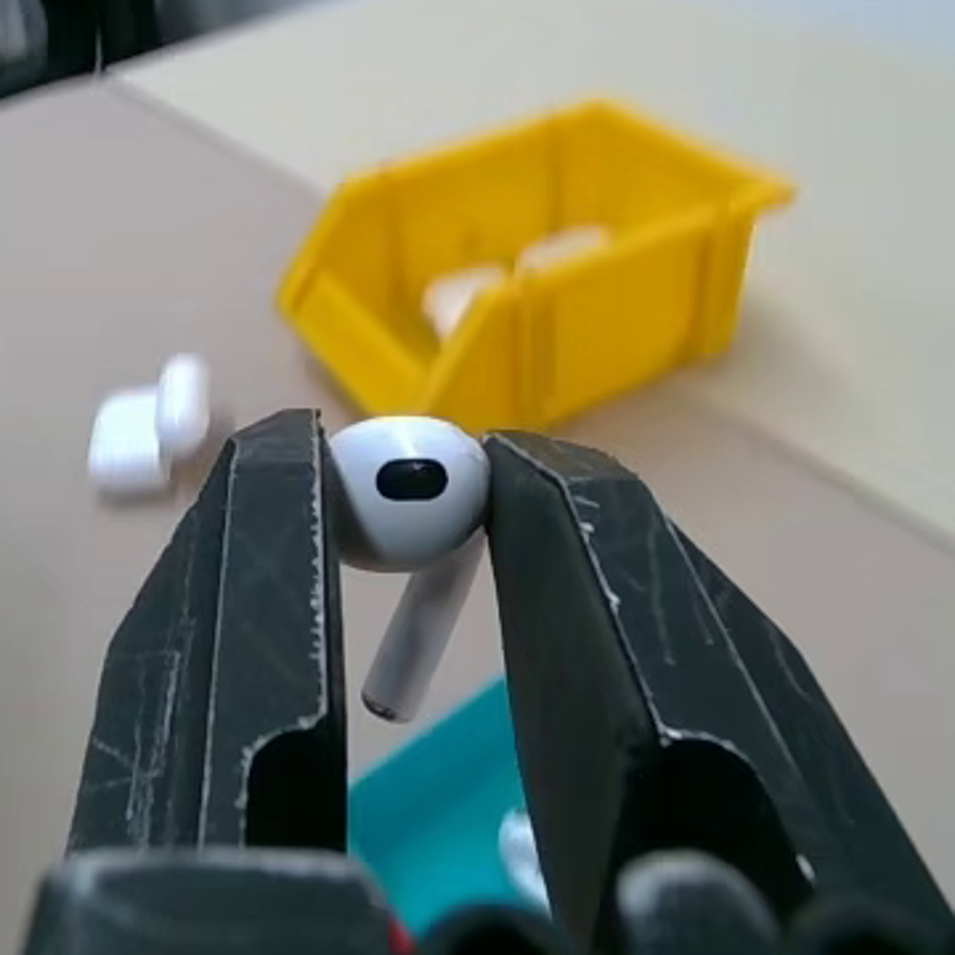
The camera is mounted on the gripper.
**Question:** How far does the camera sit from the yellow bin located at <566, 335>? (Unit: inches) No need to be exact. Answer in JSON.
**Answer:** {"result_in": 14}

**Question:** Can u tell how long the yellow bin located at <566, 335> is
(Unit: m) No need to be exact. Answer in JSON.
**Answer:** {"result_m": 0.19}

